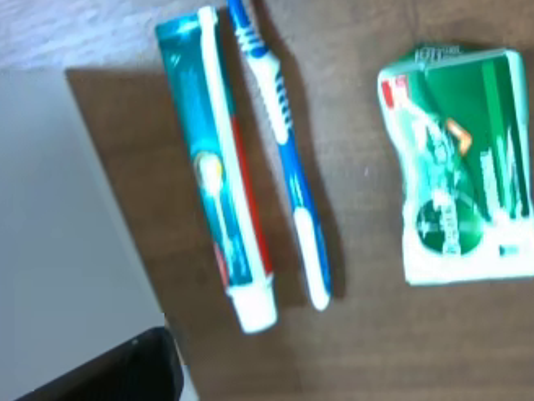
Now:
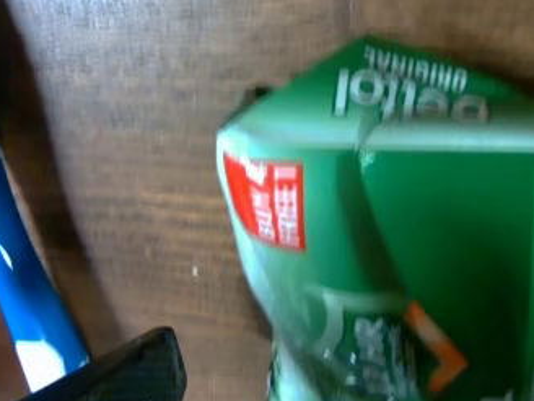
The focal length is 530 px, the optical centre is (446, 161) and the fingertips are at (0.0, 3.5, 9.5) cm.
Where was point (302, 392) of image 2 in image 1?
[415, 176]
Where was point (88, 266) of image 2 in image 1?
[320, 180]
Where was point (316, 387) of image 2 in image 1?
[420, 168]
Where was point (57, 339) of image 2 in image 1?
[311, 210]
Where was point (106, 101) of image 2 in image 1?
[330, 97]
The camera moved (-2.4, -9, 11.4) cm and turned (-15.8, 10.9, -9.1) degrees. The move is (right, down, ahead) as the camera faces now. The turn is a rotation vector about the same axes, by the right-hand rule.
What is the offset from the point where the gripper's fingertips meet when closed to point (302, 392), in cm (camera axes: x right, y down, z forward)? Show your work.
Match in image 1: (415, 176)
Lens distortion: small
With the camera's turn undone = (415, 176) rotated by (15.8, -10.9, 9.1) degrees = (318, 11)
Shift in y = 11 − 392 = -381 px
Pixels from centre = 11 − 161 = -150 px
Depth = (focal length × move down − pixels from centre × move ahead) ÷ shift = (530 × (-9) − (-150) × 11.4) ÷ (-381) = (-4770 − (-1710)) ÷ (-381) = -3060 ÷ (-381) = 8.0 cm
Right of the camera = (x − centre x) × depth ÷ focal length = (302 − 446) × 8.0 ÷ 530 = -2.2 cm
Down from the camera = (y − centre y) × depth ÷ focal length = (392 − 161) × 8.0 ÷ 530 = 3.5 cm
Offset = (right, down, depth) − fingertips = (-2.2, 3.5, 8.0) − (0.0, 3.5, 9.5) = (-2.2, 0.0, -1.5) cm
Between the fingers? maybe
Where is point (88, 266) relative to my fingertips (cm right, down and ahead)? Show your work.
Match in image 1: (320, 180)
Lens distortion: small
With the camera's turn undone = (320, 180) rotated by (15.8, -10.9, 9.1) degrees = (211, -4)
Shift in y = -4 − 266 = -270 px
Pixels from centre = -4 − 161 = -165 px
Depth = (focal length × move down − pixels from centre × move ahead) ÷ shift = (530 × (-9) − (-165) × 11.4) ÷ (-270) = (-4770 − (-1881)) ÷ (-270) = -2889 ÷ (-270) = 10.7 cm
Right of the camera = (x − centre x) × depth ÷ focal length = (88 − 446) × 10.7 ÷ 530 = -7.2 cm
Down from the camera = (y − centre y) × depth ÷ focal length = (266 − 161) × 10.7 ÷ 530 = 2.1 cm
Offset = (right, down, depth) − fingertips = (-7.2, 2.1, 10.7) − (0.0, 3.5, 9.5) = (-7.2, -1.4, 1.2) cm
Between the fingers? no
